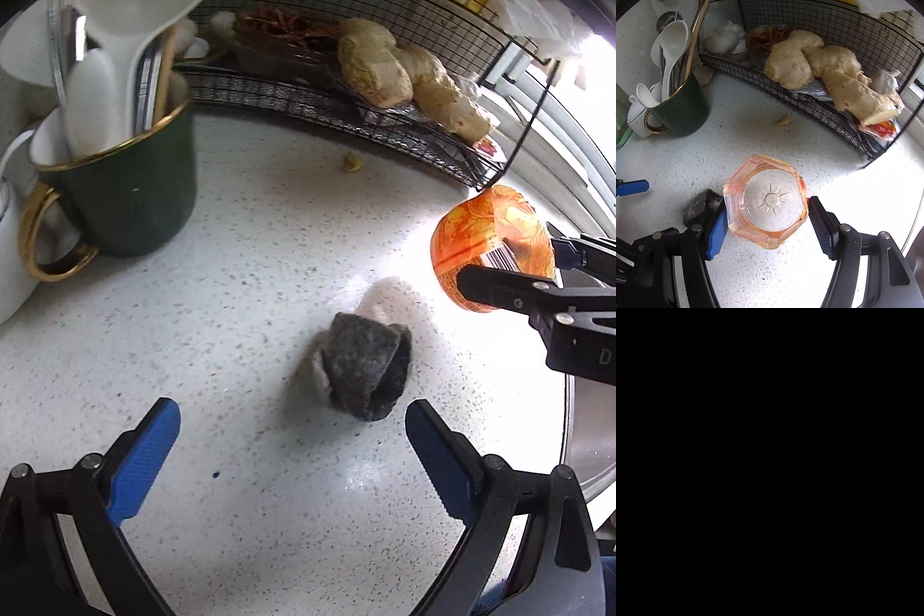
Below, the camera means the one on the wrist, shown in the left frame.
Which lies at a shorter distance from the camera: the green mug seen at (130, 190) or the speckled white counter seen at (201, 294)?

The green mug.

distance from camera to the surface at (443, 519)?

15.8 centimetres.

camera to the dark crumpled wrapper seen at (364, 365) distance pls

13.9 centimetres.

Pick the nearer of the surface at (277, 559) and the surface at (105, 255).

The surface at (277, 559).

